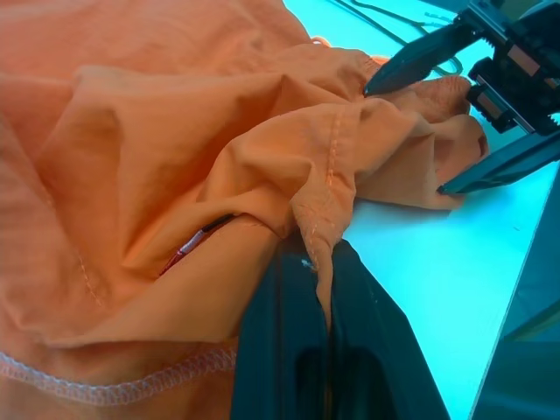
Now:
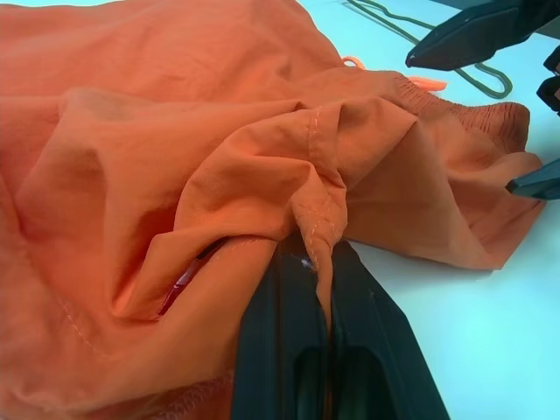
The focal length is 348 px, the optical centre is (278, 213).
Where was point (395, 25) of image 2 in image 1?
[360, 12]
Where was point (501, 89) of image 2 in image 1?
[454, 70]
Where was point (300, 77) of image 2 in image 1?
[272, 49]
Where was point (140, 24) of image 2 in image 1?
out of view
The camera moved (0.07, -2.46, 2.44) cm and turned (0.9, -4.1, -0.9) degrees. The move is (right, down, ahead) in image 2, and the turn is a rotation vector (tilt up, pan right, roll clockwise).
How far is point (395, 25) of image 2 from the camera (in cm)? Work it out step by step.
In image 1: (360, 12)
Lens distortion: small
Corrected for the turn = (360, 12) rotated by (-0.9, 4.1, 0.9) degrees = (389, 17)
Shift in y = 17 - 25 = -8 px, too small to triangulate
Depth by eye ~ 41.6 cm
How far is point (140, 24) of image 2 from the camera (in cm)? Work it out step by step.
In image 1: out of view, so can't triangulate
Depth by eye ~ 18.4 cm
